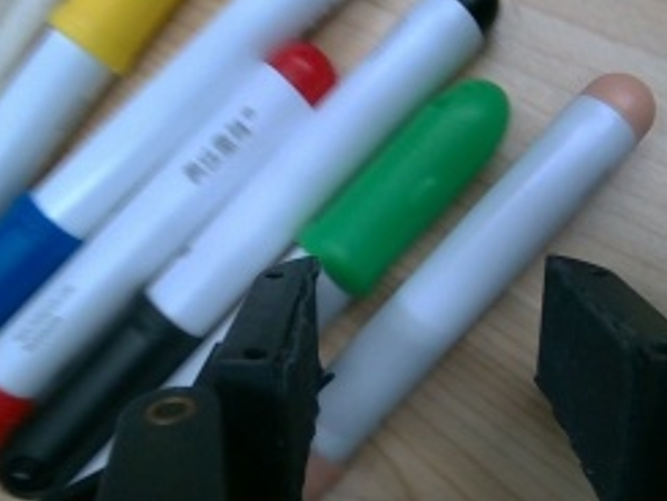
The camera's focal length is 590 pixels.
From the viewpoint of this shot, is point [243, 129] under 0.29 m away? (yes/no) yes
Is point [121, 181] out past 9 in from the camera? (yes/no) no
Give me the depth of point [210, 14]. approx. 13.7 cm
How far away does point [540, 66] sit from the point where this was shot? approx. 12.1 cm
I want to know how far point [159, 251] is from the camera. approx. 11.8 cm
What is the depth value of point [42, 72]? approx. 12.8 cm
